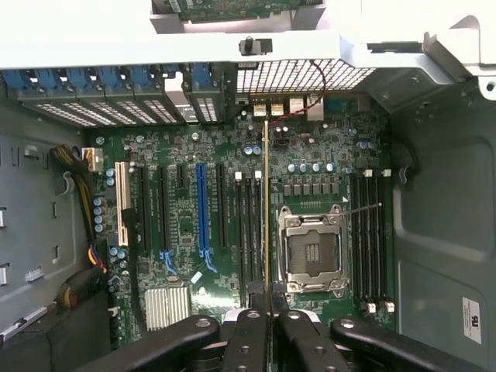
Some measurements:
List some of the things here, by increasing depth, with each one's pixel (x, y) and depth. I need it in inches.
- black cable bundle: [62, 154]; 9.9 in
- black cable bundle: [130, 218]; 12.0 in
- white PCI slot: [122, 168]; 12.2 in
- black memory slot: [144, 202]; 12.4 in
- black memory slot: [180, 168]; 12.5 in
- blue expansion slot: [204, 249]; 12.5 in
- silver heatsink: [164, 307]; 12.5 in
- black memory slot: [163, 194]; 12.6 in
- black memory slot: [221, 180]; 12.6 in
- black memory slot: [249, 253]; 12.8 in
- black memory slot: [241, 256]; 12.8 in
- green motherboard: [209, 225]; 12.9 in
- black memory slot: [258, 210]; 12.9 in
- black memory slot: [373, 215]; 13.1 in
- black memory slot: [364, 246]; 13.1 in
- black memory slot: [383, 183]; 13.1 in
- black memory slot: [358, 287]; 13.2 in

